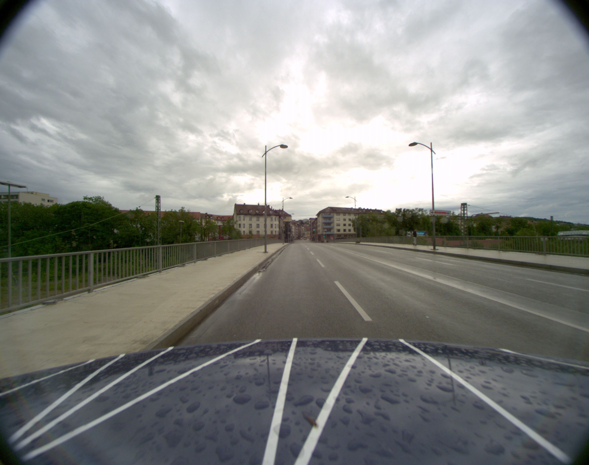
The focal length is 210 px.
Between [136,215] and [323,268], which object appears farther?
[136,215]

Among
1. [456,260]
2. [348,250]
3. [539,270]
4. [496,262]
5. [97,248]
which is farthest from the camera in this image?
[97,248]

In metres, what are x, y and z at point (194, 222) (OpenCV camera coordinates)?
(-37.34, -4.52, 76.01)

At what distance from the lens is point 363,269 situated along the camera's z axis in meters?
9.04

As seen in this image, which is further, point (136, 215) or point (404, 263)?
point (136, 215)

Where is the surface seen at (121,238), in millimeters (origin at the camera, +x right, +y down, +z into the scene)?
(-46749, 1037, 55631)

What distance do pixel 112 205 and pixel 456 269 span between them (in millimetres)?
79353

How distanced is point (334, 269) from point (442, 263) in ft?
19.6

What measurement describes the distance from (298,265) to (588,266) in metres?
11.8

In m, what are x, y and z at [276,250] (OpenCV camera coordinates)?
(-1.85, 1.50, 20.18)

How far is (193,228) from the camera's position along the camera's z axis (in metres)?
64.1

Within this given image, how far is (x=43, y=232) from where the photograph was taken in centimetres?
4860

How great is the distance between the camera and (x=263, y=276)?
328 inches

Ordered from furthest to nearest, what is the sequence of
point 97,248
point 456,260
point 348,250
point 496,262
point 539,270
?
point 97,248
point 348,250
point 456,260
point 496,262
point 539,270

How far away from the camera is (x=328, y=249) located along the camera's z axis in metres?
20.3

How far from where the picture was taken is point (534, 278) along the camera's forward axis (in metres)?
7.11

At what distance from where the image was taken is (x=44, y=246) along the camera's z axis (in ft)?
158

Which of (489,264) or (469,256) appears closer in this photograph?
(489,264)

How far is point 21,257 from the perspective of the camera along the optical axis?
4593 cm

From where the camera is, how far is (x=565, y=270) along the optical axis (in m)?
7.85

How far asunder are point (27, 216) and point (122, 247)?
19.9 meters

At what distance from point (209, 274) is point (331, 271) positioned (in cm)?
495

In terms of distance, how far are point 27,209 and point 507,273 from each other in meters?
87.2
